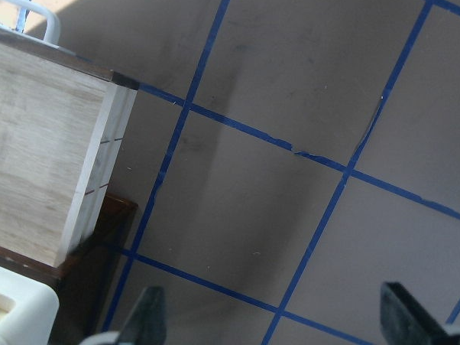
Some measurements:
The distance separating the white bar handle at (53, 30) from the fingertips is 30.7 cm.
